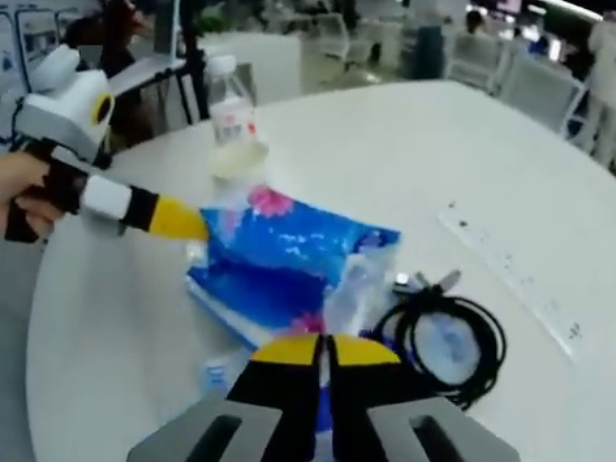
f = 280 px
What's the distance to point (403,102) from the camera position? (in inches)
23.2 in
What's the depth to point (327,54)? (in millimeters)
2729 mm
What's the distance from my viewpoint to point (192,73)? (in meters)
0.632 m
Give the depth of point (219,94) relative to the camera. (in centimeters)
29.2 cm
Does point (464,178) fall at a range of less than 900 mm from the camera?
Yes
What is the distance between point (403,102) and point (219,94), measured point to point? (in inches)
18.7 in
